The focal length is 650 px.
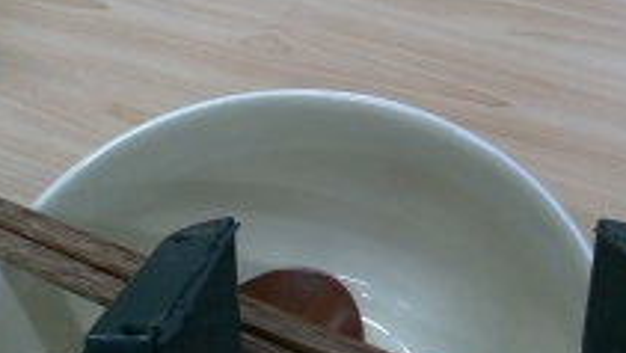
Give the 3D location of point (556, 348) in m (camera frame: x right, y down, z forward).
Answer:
(0.051, 0.036, 0.129)

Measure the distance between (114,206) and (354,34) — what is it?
163mm

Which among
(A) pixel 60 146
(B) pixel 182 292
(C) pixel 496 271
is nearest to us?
(B) pixel 182 292

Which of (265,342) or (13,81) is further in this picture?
(13,81)

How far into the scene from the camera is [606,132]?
0.244m

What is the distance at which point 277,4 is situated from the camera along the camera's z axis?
29.5cm

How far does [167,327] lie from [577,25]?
0.884 ft

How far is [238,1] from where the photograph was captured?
296mm

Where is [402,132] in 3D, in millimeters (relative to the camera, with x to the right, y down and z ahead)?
(21, -10, 153)

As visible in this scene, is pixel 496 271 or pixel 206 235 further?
pixel 496 271

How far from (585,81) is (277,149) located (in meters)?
0.162

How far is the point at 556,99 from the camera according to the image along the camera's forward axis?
256 mm

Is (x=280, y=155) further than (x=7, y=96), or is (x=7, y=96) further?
(x=7, y=96)

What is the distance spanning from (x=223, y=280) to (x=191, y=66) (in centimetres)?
19.1

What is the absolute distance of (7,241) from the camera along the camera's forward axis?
126mm

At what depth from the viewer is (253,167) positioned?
0.161 m

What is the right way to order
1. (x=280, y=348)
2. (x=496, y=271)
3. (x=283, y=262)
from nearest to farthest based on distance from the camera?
(x=280, y=348) < (x=496, y=271) < (x=283, y=262)

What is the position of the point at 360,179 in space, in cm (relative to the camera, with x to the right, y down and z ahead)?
(1.2, 0.1, 16.3)

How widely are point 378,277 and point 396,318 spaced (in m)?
0.012

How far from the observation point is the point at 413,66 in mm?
268

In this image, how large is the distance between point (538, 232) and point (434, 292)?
0.037 metres

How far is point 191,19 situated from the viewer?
287 mm

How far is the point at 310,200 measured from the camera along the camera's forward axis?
0.552 feet
